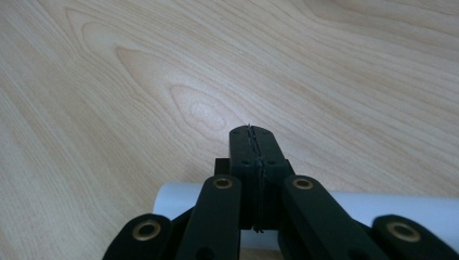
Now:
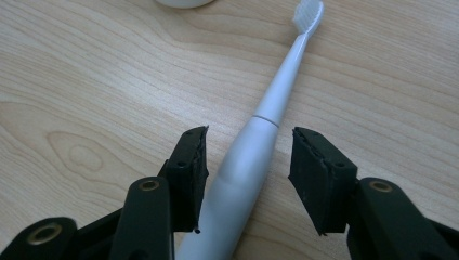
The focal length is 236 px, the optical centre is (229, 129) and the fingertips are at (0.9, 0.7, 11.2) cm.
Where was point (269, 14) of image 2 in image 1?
[432, 3]
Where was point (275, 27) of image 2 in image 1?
[439, 16]
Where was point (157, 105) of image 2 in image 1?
[293, 76]
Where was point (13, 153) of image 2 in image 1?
[134, 98]
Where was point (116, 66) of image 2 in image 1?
[251, 33]
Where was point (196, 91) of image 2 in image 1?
[339, 69]
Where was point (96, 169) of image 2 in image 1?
[217, 129]
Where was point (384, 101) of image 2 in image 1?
out of view
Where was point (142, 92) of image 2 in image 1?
[277, 61]
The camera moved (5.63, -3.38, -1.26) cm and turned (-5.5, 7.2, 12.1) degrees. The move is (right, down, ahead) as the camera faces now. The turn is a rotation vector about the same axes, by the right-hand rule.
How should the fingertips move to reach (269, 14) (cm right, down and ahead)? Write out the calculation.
In image 1: (432, 3)
Lens distortion: small
With the camera's turn undone = (432, 3) rotated by (5.5, -7.2, -12.1) degrees = (365, -51)
Disparity in x = 365 - 269 = 96 px
Pixels from centre = 365 - 229 = 136 px
Depth = (focal length * move right - pixels from centre * move ahead) / disparity = (236 * 5.63 - 136 * (-1.26)) / 96 = (1328.68 - (-171.36)) / 96 = 1500.04 / 96 = 15.6 cm
Right of the camera = (x - centre x) * depth / focal length = (269 - 229) * 15.6 / 236 = 2.6 cm
Down from the camera = (y - centre y) * depth / focal length = (14 - 129) * 15.6 / 236 = -7.6 cm
From the fingertips = (right, down, depth) - fingertips = (2.6, -7.6, 15.6) - (0.9, 0.7, 11.2) = (1.7, -8.3, 4.4) cm
Between the fingers? no
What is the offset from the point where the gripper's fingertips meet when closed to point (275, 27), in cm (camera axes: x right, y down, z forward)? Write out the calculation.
In image 1: (439, 16)
Lens distortion: small
With the camera's turn undone = (439, 16) rotated by (5.5, -7.2, -12.1) degrees = (373, -39)
Disparity in x = 373 - 275 = 98 px
Pixels from centre = 373 - 229 = 144 px
Depth = (focal length * move right - pixels from centre * move ahead) / disparity = (236 * 5.63 - 144 * (-1.26)) / 98 = (1328.68 - (-181.44)) / 98 = 1510.12 / 98 = 15.4 cm
Right of the camera = (x - centre x) * depth / focal length = (275 - 229) * 15.4 / 236 = 3.0 cm
Down from the camera = (y - centre y) * depth / focal length = (27 - 129) * 15.4 / 236 = -6.7 cm
From the fingertips = (right, down, depth) - fingertips = (3.0, -6.7, 15.4) - (0.9, 0.7, 11.2) = (2.1, -7.4, 4.2) cm
Between the fingers? no
